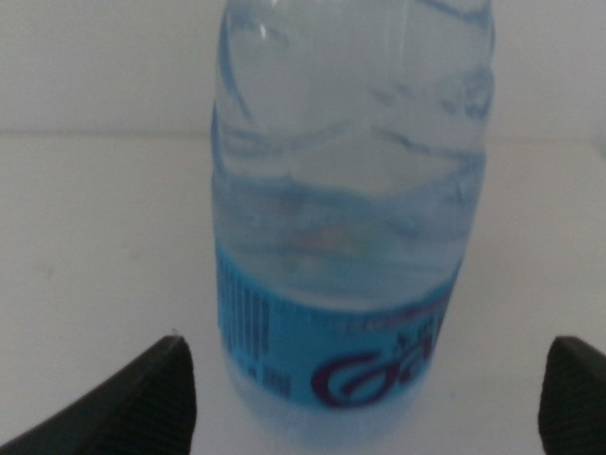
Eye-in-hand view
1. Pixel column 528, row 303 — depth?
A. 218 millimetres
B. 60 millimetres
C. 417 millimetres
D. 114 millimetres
A
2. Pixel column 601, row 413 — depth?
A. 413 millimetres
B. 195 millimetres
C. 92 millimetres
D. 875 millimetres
C
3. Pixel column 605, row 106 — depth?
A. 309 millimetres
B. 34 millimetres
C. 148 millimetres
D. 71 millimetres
A
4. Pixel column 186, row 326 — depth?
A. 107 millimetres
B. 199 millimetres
B
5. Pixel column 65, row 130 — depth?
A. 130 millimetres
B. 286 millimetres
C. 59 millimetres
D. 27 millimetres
B
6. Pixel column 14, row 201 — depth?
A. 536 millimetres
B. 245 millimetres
B
